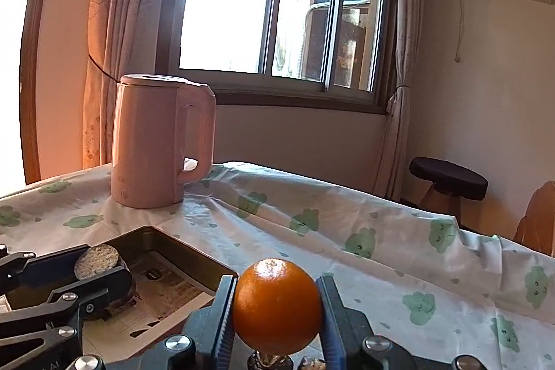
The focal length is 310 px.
Q1. width check, the small orange seen at (277, 313) vs 20 mm: is it wider
Reply YES or NO.
A1. YES

